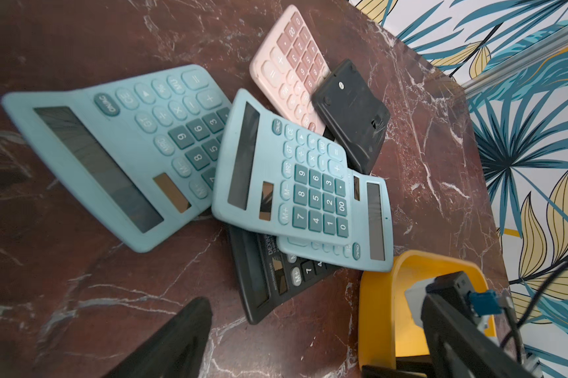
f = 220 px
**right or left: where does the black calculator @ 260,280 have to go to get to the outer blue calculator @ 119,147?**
left

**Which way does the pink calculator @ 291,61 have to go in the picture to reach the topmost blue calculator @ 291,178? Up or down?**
down

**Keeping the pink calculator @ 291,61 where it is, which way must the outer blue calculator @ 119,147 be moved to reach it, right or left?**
right

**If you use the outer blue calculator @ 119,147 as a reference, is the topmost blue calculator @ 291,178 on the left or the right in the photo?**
right

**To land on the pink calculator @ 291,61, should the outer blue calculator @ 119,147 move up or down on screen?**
up

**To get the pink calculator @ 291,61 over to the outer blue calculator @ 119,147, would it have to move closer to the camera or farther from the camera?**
closer

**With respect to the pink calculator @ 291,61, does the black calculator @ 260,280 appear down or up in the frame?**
down

